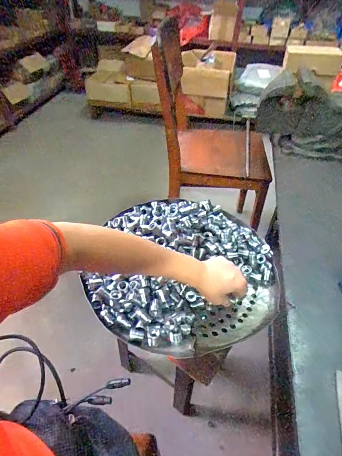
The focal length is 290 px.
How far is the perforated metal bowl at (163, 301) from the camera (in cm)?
56.5
